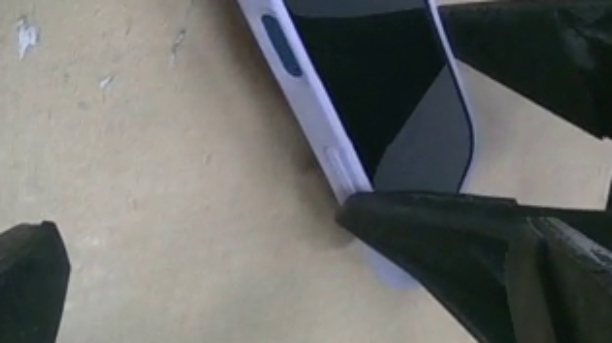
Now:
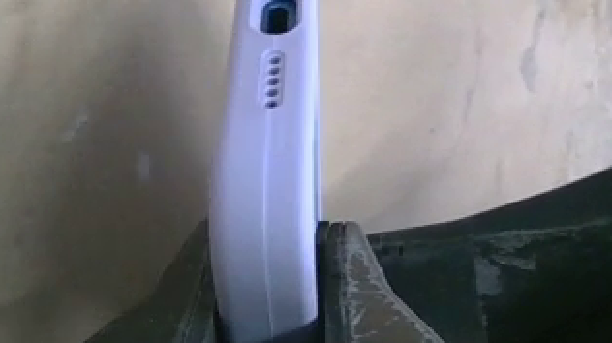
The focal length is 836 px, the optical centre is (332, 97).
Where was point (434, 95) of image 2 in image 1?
hidden
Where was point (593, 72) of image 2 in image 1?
out of view
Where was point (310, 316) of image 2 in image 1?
moved
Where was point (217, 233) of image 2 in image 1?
moved
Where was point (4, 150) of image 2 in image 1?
out of view
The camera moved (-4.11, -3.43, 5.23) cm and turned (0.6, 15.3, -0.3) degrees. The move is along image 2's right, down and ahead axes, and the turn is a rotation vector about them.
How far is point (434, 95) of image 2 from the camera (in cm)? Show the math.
In image 1: hidden, so can't triangulate
Depth by eye: about 29.9 cm
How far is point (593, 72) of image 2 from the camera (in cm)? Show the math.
In image 1: out of view, so can't triangulate
Depth by eye: about 53.0 cm
